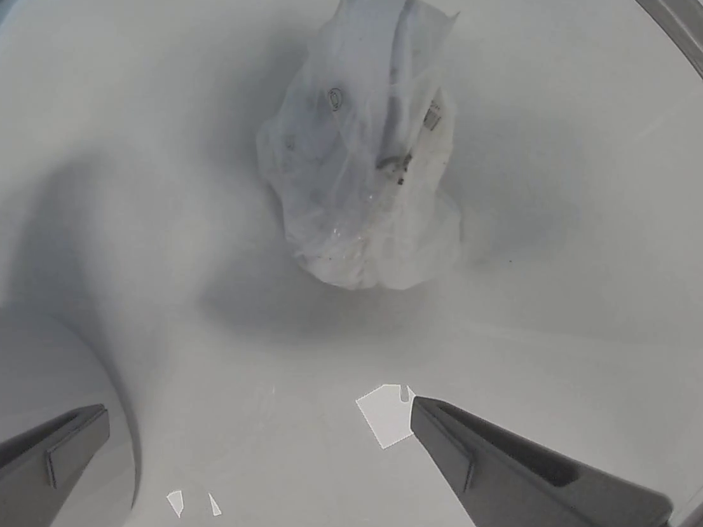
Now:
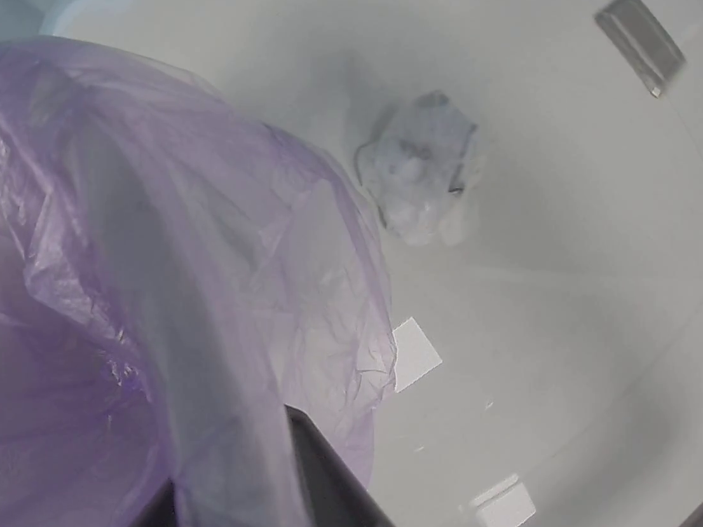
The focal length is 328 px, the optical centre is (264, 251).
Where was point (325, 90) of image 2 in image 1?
[233, 50]
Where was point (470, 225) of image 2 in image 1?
[444, 259]
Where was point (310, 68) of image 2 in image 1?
[221, 26]
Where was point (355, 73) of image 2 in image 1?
[279, 27]
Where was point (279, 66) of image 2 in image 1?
[185, 26]
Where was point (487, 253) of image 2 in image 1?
[474, 310]
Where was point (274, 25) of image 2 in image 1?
out of view
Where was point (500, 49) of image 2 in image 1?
[500, 0]
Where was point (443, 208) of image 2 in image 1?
[370, 209]
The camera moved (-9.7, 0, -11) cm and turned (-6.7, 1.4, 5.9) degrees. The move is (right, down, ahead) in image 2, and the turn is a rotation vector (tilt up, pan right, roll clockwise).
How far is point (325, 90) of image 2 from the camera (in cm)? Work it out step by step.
Same point in image 1: (233, 50)
Lens distortion: too large to triangulate
Depth: about 29.1 cm
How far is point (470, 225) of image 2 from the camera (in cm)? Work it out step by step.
Same point in image 1: (444, 259)
Lens distortion: too large to triangulate
Depth: about 25.8 cm
